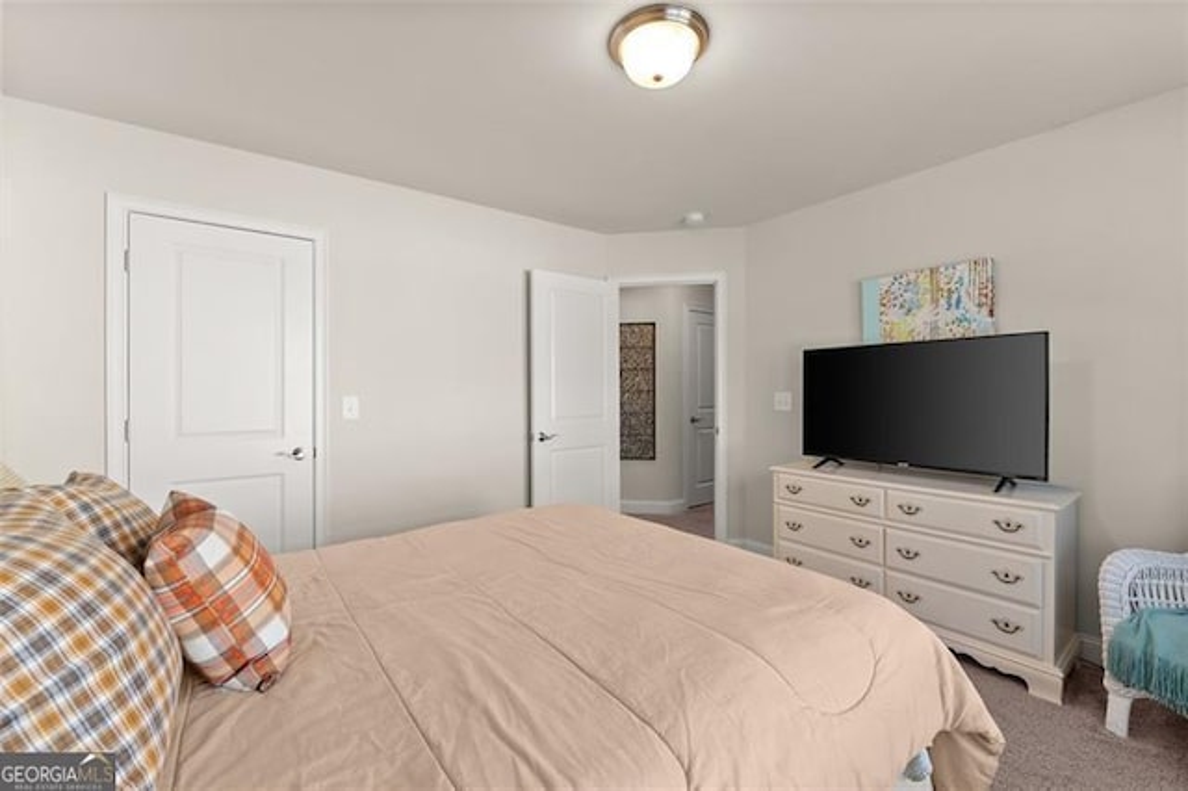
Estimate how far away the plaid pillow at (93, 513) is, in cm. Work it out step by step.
Endpoints: (33, 486), (142, 567)
Actual span ≈ 28.6 cm
Span in pixels = √((142 - 33)² + (567 - 486)²) = 136 px
Focal length ≈ 550 px
Depth = focal length · actual span / span in pixels = 550 · 28.6 / 136 = 115.7 cm
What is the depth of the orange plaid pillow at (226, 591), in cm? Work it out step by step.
Endpoints: (172, 491), (268, 687)
Actual span ≈ 41.0 cm
Span in pixels = √((268 - 172)² + (687 - 491)²) = 218 px
Depth = focal length · actual span / span in pixels = 550 · 41.0 / 218 = 103.4 cm
